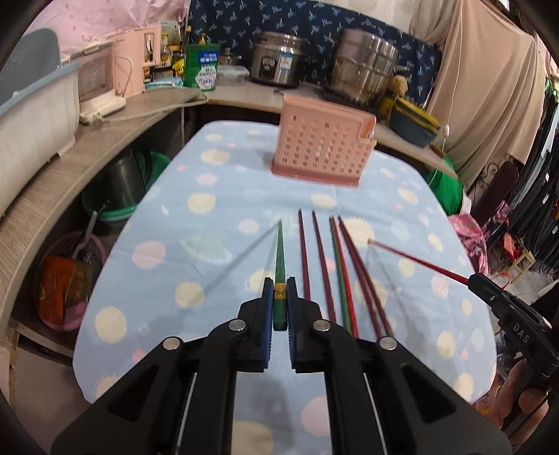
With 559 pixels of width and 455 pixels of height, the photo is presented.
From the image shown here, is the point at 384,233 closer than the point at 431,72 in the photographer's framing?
Yes

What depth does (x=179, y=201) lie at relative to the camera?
1.025ft

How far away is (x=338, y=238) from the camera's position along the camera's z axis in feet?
1.042

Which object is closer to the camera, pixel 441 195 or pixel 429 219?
pixel 429 219

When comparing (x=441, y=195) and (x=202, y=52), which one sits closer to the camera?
(x=202, y=52)

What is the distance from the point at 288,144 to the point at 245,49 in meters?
1.012

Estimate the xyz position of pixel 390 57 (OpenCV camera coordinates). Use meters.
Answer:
(0.436, -0.667, 0.561)

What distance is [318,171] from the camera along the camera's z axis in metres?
0.396

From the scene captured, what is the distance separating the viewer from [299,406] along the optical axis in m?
0.159

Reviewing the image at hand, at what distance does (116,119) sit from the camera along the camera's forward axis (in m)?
0.342

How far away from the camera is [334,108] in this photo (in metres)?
0.358

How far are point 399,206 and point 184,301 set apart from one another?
435 mm

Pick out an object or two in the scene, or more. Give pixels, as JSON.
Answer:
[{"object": "green chopstick", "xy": [280, 266]}]

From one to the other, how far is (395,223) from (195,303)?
361 mm

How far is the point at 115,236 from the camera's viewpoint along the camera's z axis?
0.530m

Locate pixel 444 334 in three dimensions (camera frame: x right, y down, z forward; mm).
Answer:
(253, 165, 226)

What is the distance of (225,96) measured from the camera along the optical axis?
23.98 inches

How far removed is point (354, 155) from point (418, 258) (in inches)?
8.80
